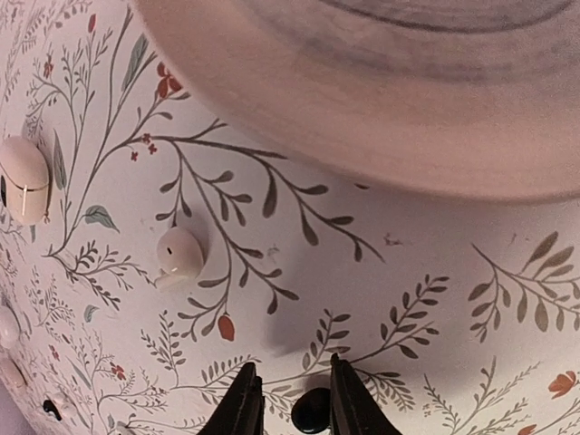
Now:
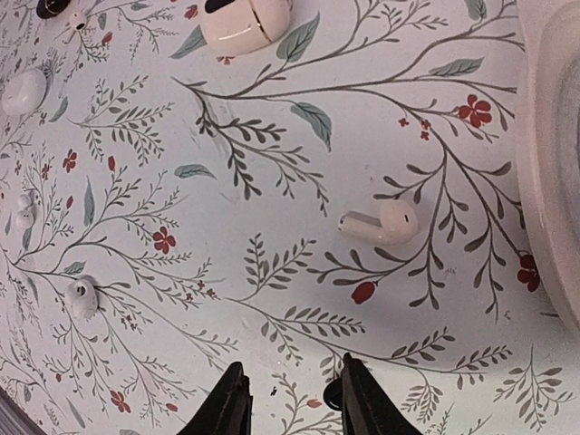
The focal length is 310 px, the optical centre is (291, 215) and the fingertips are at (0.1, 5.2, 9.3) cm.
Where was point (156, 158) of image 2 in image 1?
[74, 318]
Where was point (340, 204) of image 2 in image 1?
[152, 268]
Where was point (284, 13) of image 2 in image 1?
[34, 163]
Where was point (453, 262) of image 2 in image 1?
[267, 240]
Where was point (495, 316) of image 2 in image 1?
[375, 255]
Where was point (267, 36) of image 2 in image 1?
[39, 187]
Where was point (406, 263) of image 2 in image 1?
[229, 277]
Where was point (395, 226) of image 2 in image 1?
[169, 265]
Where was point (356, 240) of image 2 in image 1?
[184, 288]
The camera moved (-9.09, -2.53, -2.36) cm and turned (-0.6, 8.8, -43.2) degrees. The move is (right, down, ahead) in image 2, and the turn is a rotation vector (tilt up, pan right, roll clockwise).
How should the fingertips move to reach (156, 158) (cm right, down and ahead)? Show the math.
Same point in image 1: (74, 318)
Lens distortion: too large to triangulate
Depth by eye ≈ 15.4 cm
Right of the camera ≈ -7.2 cm
Down from the camera ≈ -3.1 cm
From the fingertips = (right, down, depth) - fingertips = (-7.2, -3.1, 15.4) - (0.1, 5.2, 9.3) = (-7.3, -8.3, 6.1) cm
Between the fingers? no
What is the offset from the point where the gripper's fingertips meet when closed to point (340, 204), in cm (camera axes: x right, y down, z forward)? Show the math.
Same point in image 1: (152, 268)
Lens distortion: noticeable, but triangulation still works here
Without the rotation = (152, 268) rotated by (0.6, -8.8, 43.2) degrees = (97, 132)
Parallax in x = 97 - 340 = -243 px
Pixels from centre = 97 - 291 = -194 px
Depth = (focal length * move right - pixels from centre * move ahead) / parallax = (310 * (-9.09) - (-194) * (-2.36)) / (-243) = (-2817.9 - 457.84) / (-243) = -3275.74 / (-243) = 13.5 cm
Right of the camera = (x - centre x) * depth / focal length = (340 - 291) * 13.5 / 310 = 2.1 cm
Down from the camera = (y - centre y) * depth / focal length = (204 - 215) * 13.5 / 310 = -0.5 cm
From the fingertips = (right, down, depth) - fingertips = (2.1, -0.5, 13.5) - (0.1, 5.2, 9.3) = (2.0, -5.7, 4.2) cm
Between the fingers? no
